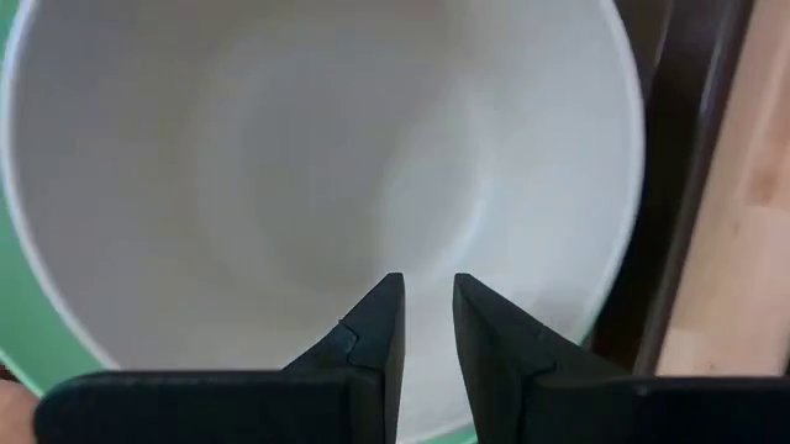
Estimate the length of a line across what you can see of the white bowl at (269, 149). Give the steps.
True size ≈ 17.6 cm
Opposite edges: (15, 220), (632, 220)
Apparent size = 632 - 15 = 617 px
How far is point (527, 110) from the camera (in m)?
0.15
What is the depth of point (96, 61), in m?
0.12
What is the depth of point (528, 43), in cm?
13.7
